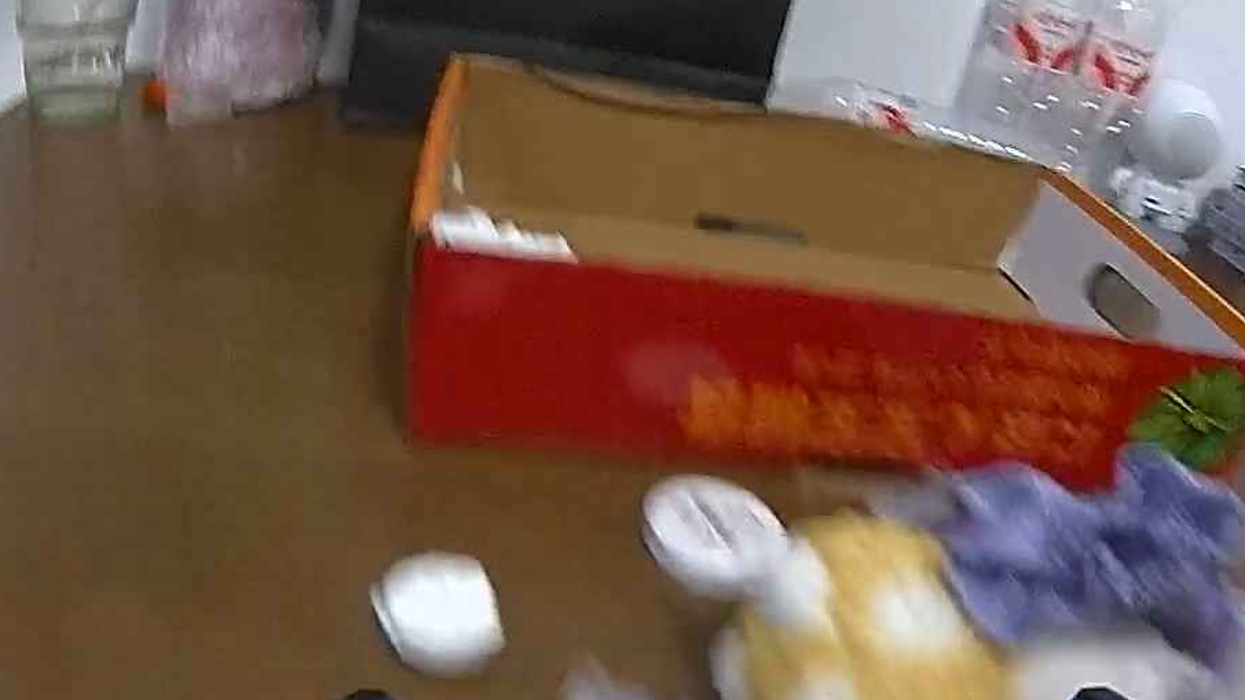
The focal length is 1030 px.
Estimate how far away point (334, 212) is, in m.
0.453
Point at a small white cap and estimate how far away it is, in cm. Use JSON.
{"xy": [440, 612], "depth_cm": 24.2}
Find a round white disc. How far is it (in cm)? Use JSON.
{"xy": [702, 528], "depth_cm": 30.1}
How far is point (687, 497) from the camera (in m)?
0.311
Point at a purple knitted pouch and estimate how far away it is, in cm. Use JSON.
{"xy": [1087, 550], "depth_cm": 20.2}
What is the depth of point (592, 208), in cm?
51.3
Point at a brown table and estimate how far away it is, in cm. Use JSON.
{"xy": [55, 406], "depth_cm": 28.3}
